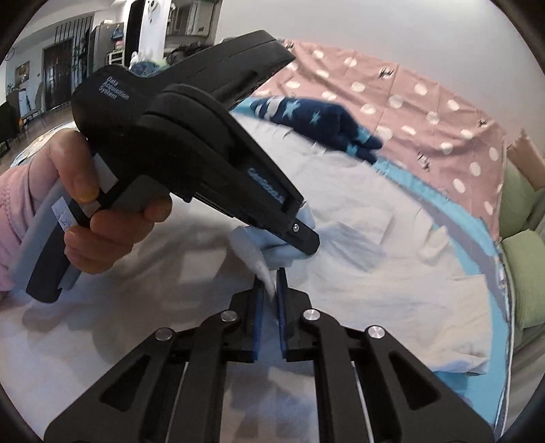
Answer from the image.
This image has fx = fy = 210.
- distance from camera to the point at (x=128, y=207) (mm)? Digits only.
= 88
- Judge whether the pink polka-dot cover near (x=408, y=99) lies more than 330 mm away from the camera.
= yes
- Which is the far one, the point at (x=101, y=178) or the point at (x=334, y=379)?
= point at (x=101, y=178)
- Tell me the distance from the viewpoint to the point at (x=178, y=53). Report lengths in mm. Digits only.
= 925
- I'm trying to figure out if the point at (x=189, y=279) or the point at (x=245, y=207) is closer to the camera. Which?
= point at (x=245, y=207)
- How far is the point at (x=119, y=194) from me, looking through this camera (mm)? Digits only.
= 82
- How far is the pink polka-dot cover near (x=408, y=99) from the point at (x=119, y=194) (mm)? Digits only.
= 1145
